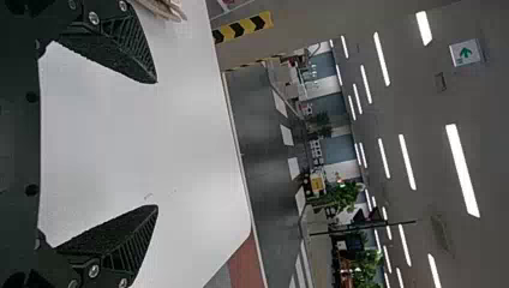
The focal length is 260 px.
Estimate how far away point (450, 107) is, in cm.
348.2
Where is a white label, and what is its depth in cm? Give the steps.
Position in the image: (465, 51)
Endpoints: (463, 42), (468, 63)
Size in the image = sqrt((468 - 463)**2 + (63 - 42)**2) = 22 px
Physical size ~ 22.0 cm
Distance = focal length * physical size / size in the image = 260 * 22.0 / 22 = 260.0 cm
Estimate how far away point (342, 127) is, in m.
11.908
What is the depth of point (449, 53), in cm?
321.1
